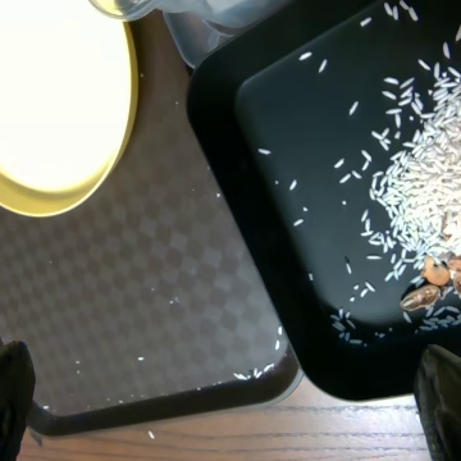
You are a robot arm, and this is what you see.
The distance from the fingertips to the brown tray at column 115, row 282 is 23 centimeters.
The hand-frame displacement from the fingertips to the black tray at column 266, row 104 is 3 centimeters right, 4 centimeters up and 17 centimeters forward.
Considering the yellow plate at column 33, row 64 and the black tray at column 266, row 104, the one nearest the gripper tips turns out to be the black tray.
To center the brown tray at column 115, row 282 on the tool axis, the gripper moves 8 centimeters left and 9 centimeters down.
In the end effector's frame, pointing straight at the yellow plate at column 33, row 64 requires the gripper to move up.
